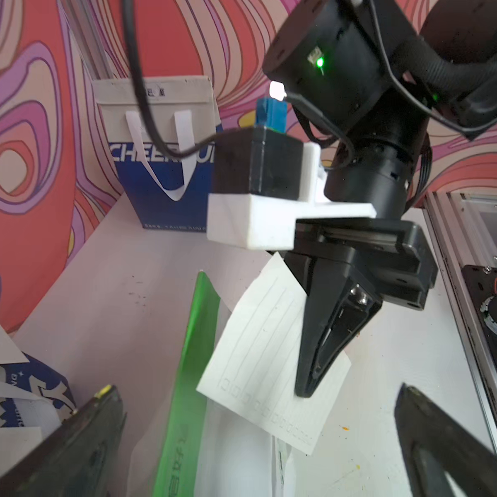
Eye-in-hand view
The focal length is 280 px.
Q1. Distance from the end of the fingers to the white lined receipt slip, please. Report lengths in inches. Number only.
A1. 2.0

